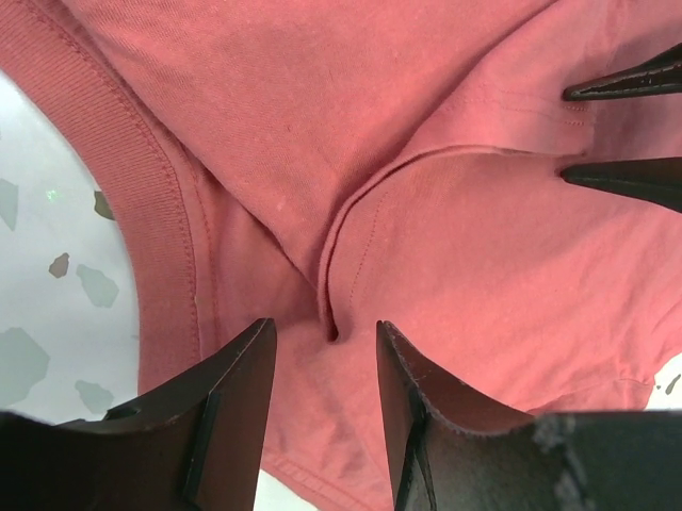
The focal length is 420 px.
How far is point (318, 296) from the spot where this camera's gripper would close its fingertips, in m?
0.022

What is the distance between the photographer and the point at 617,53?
188mm

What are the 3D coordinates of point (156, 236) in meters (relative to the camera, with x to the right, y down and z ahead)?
(-0.065, -0.007, 0.140)

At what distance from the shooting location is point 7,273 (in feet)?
0.426

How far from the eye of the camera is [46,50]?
113 millimetres

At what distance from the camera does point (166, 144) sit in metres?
0.131

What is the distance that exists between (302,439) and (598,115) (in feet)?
0.678

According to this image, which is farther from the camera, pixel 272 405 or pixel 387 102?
pixel 272 405

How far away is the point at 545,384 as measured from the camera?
0.815 ft

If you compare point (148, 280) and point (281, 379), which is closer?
point (148, 280)

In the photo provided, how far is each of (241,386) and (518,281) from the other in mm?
165

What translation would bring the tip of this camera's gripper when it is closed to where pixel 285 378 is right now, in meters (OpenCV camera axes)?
(-0.019, 0.027, 0.030)

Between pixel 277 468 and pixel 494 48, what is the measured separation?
0.671ft

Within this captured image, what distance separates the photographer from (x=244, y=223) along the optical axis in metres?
0.148

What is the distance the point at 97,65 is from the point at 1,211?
0.053m

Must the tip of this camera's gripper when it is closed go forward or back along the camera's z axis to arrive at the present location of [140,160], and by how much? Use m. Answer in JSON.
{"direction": "back", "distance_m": 0.018}

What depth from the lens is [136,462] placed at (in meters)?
0.049

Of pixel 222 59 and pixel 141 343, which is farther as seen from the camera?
pixel 141 343

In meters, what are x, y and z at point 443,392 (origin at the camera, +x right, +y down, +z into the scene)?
(0.019, 0.027, 0.083)

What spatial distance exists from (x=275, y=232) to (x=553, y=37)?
136 millimetres

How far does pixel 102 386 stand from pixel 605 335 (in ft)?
0.893

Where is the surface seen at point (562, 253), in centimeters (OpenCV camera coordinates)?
(11.4, -0.3, 21.9)

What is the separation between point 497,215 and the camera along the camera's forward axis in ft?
0.638

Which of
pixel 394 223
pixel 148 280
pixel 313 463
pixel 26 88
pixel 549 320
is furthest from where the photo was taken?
pixel 549 320

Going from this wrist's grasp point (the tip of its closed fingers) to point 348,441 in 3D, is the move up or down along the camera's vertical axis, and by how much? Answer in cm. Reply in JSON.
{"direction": "down", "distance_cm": 6.5}

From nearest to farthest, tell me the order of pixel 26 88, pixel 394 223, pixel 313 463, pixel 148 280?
1. pixel 26 88
2. pixel 148 280
3. pixel 394 223
4. pixel 313 463

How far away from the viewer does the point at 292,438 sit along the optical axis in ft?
0.622
